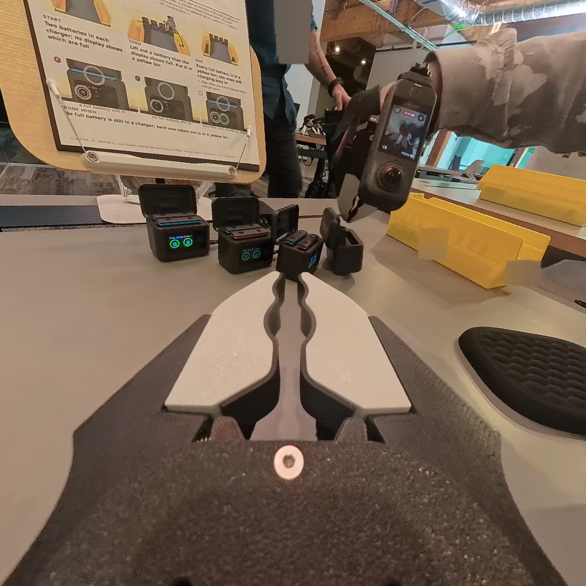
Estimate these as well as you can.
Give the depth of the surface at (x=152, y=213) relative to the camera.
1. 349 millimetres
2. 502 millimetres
1

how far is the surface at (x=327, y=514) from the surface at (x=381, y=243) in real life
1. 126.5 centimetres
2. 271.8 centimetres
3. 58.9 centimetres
3

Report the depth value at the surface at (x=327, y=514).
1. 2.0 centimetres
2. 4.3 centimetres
2

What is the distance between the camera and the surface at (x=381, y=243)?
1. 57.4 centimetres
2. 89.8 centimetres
1

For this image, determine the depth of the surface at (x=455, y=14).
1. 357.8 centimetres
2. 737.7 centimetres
1

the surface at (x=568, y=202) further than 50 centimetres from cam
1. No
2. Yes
2

